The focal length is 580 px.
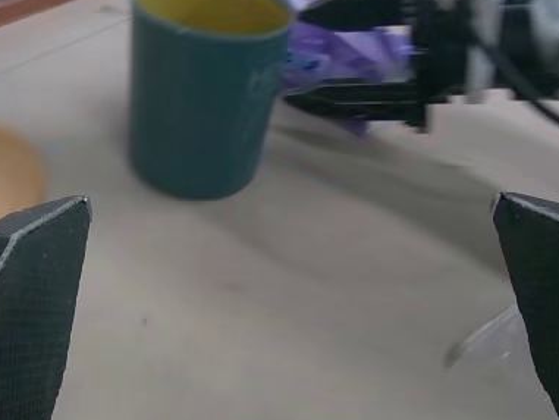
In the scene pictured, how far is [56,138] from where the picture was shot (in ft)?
1.046

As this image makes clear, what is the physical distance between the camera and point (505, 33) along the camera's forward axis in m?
0.313

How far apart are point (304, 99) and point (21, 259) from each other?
31.9 centimetres

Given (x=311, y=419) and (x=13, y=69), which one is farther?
(x=13, y=69)

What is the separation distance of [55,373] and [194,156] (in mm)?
204

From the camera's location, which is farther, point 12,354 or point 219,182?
point 219,182

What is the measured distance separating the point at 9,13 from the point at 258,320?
333 millimetres

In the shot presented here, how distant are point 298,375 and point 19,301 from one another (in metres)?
0.175

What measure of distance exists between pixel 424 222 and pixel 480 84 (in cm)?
8.0

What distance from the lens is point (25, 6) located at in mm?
437

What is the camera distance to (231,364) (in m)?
0.230

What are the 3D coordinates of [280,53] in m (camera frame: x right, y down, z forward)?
(0.000, -0.073, 0.267)

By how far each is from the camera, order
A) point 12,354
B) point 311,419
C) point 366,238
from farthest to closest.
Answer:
point 366,238 → point 311,419 → point 12,354

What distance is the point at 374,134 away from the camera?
0.385m

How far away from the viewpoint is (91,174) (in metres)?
0.301

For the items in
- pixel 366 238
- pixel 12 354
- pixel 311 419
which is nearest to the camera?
pixel 12 354

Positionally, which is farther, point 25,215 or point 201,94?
point 201,94

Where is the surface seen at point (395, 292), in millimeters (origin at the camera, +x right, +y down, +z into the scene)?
(54, 39, 278)

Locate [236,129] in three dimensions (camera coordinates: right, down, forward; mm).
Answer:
(-21, -39, 279)

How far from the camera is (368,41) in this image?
1.213ft

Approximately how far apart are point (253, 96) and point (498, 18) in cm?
14.0

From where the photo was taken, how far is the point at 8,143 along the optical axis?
29.2 centimetres

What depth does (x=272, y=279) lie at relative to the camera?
10.62 inches
